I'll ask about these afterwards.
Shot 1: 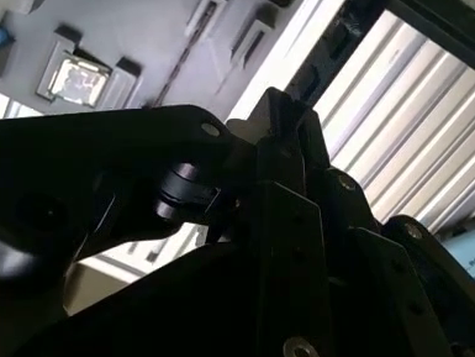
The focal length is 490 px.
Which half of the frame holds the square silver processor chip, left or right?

Left

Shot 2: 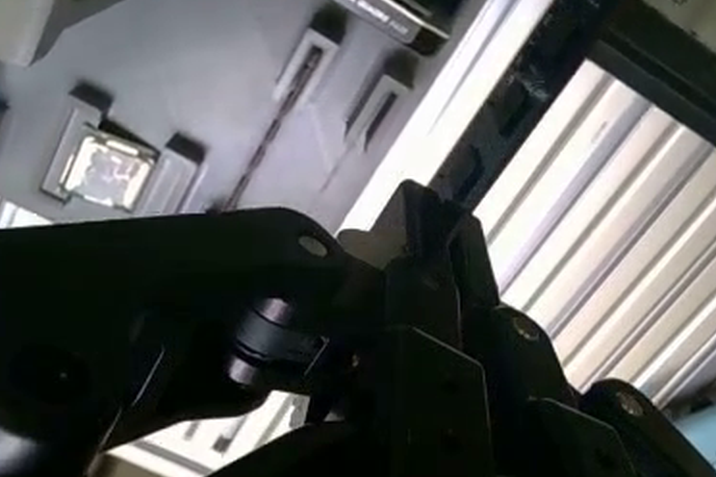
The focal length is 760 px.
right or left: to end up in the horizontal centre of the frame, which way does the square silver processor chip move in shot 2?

Right

